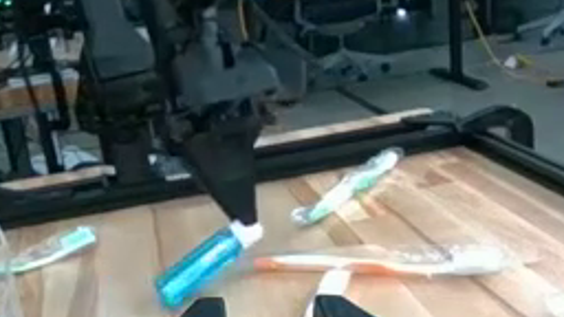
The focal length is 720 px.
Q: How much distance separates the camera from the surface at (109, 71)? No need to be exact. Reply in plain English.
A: I'd say 0.68 m.
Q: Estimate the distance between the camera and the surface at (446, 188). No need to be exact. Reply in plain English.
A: About 0.69 m from the camera.
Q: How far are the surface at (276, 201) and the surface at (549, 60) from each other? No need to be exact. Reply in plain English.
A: It's about 4.55 m.
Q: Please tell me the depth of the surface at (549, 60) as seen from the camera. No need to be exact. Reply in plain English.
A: Estimated at 4.87 m.
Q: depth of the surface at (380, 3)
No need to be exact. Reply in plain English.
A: About 4.53 m.
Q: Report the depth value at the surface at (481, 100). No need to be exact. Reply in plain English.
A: 4.16 m, roughly.
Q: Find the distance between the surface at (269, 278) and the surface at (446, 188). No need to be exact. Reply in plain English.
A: Close to 0.23 m.
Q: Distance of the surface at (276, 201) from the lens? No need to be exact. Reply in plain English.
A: Somewhere near 0.71 m.
